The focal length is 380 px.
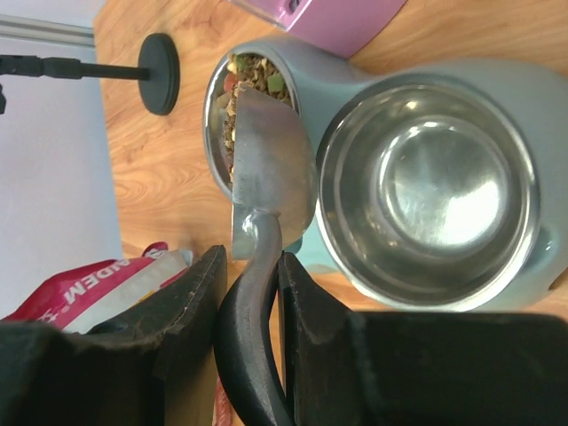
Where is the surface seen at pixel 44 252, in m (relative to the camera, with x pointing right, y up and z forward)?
(-0.475, -0.078, 0.730)

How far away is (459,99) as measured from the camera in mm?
192

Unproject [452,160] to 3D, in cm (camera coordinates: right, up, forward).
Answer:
(10.1, 3.2, 23.3)

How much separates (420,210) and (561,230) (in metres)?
0.087

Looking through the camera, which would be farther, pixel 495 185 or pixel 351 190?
pixel 351 190

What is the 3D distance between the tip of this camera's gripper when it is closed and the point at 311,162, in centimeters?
5.9

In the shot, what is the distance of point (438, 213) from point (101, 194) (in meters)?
0.736

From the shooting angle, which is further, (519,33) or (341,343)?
(519,33)

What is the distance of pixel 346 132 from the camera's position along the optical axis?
24.2cm

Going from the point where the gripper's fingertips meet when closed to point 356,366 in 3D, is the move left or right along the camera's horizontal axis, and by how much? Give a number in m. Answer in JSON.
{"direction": "right", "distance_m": 0.019}

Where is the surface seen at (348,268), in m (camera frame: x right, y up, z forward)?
(0.041, -0.036, 0.250)

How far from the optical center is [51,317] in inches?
15.35

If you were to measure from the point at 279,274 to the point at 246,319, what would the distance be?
0.79 inches

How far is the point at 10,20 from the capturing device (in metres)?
0.663

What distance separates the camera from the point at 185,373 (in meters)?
0.079

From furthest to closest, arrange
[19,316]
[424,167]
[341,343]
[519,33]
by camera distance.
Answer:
[19,316] → [424,167] → [519,33] → [341,343]

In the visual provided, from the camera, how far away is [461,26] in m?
0.229

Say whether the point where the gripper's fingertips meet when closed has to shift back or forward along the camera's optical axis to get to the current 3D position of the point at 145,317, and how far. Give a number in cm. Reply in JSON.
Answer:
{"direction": "back", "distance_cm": 6.8}

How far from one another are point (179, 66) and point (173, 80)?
0.020 metres

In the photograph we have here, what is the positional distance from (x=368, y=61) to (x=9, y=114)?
0.709 meters

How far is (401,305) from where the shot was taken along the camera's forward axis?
224 millimetres

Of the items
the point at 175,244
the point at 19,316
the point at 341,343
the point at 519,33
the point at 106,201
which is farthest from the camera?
the point at 106,201

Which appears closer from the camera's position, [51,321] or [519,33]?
[519,33]

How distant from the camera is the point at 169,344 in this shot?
0.067 m

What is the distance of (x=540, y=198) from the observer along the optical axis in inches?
6.60

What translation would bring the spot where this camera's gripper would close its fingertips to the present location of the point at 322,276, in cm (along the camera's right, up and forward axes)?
(4.7, -4.0, 19.6)

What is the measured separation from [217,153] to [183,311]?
0.949 ft
